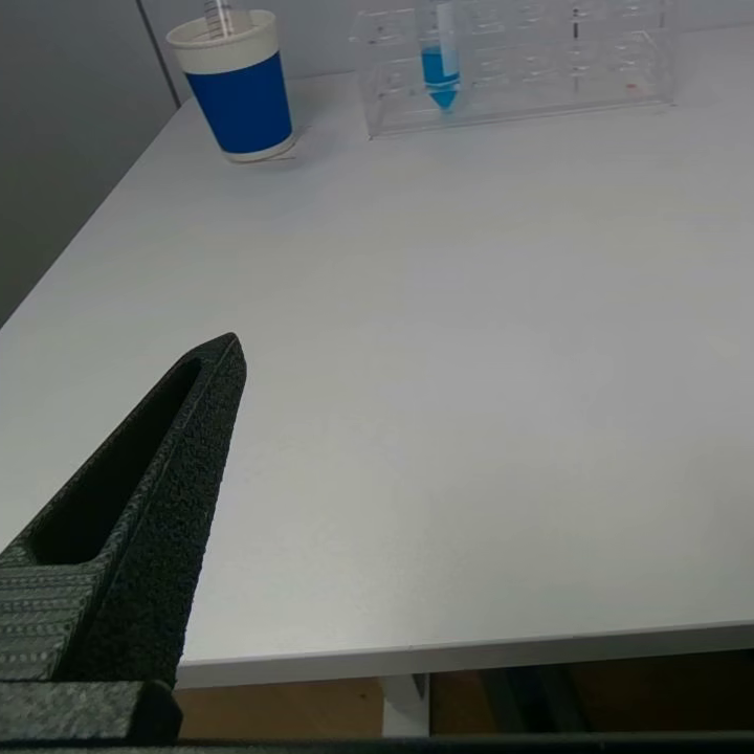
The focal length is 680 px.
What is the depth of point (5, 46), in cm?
72.2
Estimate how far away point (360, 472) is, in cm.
27.6
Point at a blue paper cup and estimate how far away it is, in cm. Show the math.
Pixel: (233, 64)
Edges: (196, 96), (282, 78)
Size in the image = sqrt((282 - 196)^2 + (96 - 78)^2) = 88 px
Real size: about 6.3 cm
Distance from the camera = focal length * real size / size in the image = 680 * 6.3 / 88 = 48.7 cm
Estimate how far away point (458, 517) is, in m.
0.254
